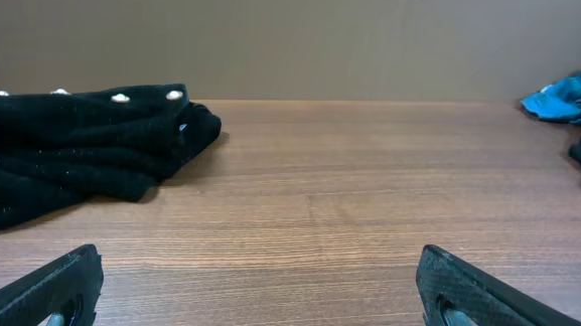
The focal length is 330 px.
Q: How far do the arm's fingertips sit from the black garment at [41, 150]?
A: 13.4 in
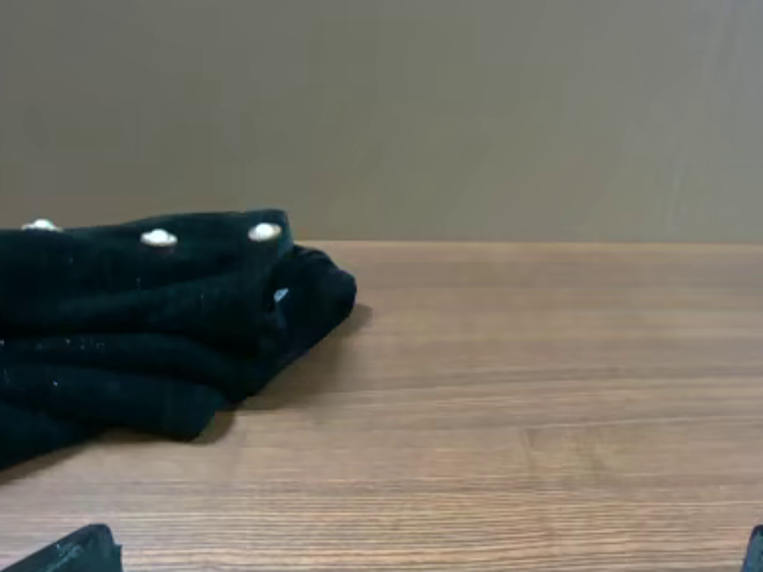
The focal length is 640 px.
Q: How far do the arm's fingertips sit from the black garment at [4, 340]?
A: 13.4 in
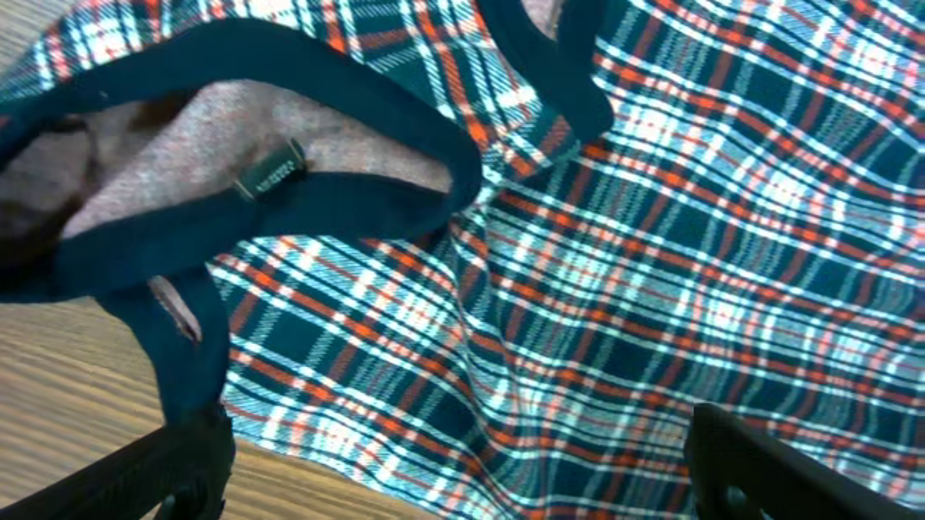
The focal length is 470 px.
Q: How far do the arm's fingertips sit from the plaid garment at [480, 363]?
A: 4.6 in
